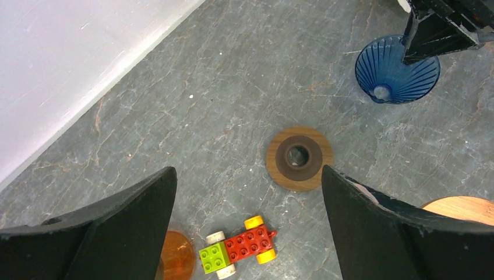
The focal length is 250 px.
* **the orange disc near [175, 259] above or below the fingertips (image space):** below
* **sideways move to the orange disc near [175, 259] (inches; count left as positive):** 4
